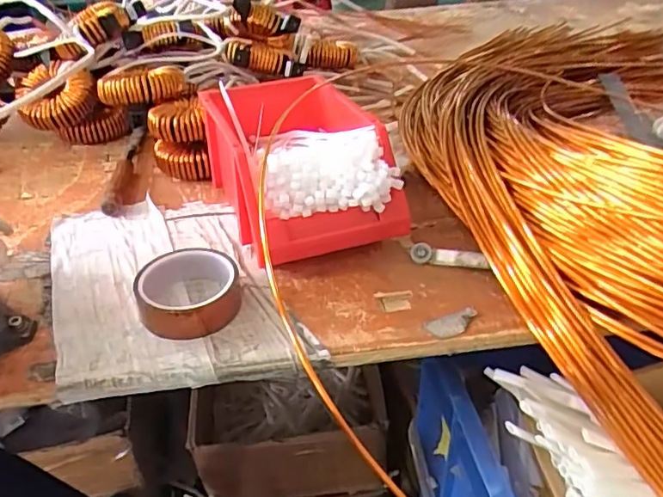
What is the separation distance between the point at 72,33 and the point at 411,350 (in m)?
0.62

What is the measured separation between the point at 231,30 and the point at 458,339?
0.64 meters

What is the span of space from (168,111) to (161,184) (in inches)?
3.70

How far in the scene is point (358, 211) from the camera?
532mm

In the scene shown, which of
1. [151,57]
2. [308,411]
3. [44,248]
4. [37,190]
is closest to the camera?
[44,248]

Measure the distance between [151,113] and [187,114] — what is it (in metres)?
0.06

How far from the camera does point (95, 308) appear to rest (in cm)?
50.7

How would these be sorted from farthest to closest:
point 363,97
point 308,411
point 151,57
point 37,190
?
point 308,411, point 363,97, point 151,57, point 37,190

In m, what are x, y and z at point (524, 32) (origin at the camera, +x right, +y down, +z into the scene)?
(0.362, -0.408, 1.094)

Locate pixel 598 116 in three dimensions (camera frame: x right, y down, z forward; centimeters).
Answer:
(39.8, -19.7, 87.4)

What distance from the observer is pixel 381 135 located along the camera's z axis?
0.56 m

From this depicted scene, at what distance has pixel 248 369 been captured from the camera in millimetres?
450

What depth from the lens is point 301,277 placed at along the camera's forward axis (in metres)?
0.55

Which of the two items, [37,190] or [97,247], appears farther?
[37,190]

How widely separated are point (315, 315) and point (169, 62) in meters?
0.50

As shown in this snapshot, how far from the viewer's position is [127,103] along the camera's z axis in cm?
72.4

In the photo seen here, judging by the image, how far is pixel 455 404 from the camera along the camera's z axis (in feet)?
1.74

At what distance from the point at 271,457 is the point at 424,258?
1.655 feet

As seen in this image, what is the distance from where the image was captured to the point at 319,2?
3.608ft

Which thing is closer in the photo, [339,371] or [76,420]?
[76,420]

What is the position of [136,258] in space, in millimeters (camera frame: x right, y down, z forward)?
(-207, 11, 584)

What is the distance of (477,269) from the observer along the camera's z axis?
551 millimetres
